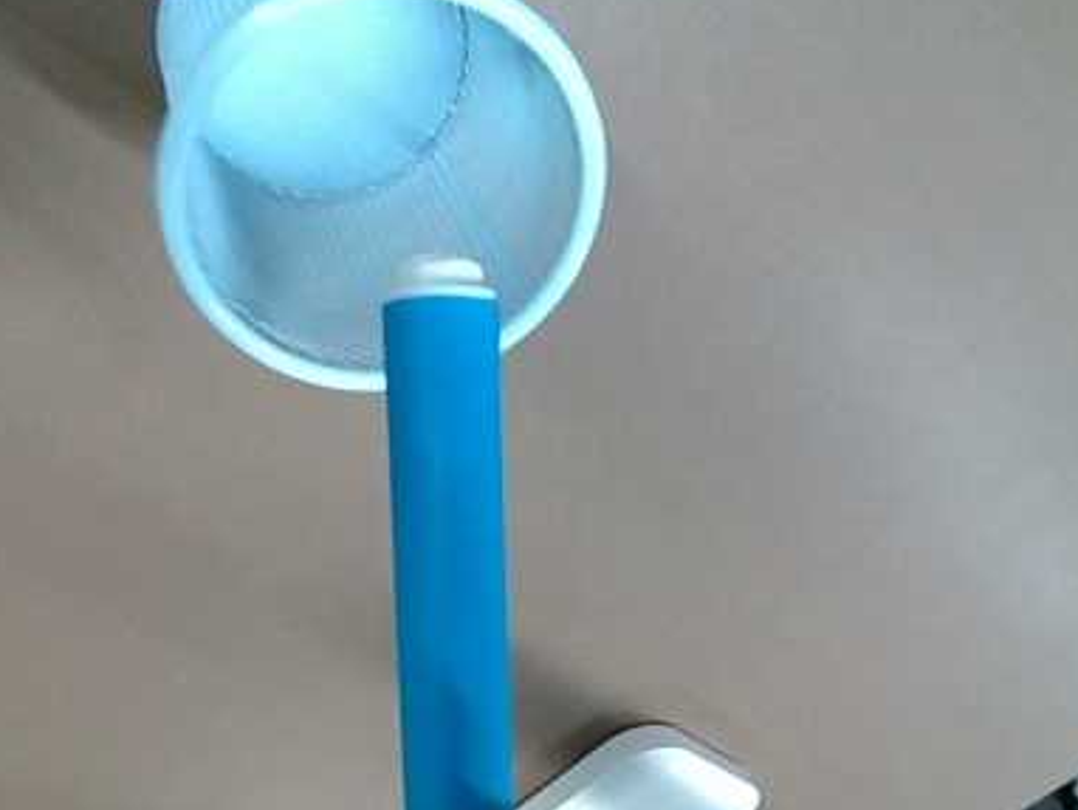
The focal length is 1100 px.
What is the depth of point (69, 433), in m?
0.339
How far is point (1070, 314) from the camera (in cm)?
43.3
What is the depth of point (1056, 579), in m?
0.560
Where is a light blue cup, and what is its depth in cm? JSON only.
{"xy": [376, 114], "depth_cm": 29.6}
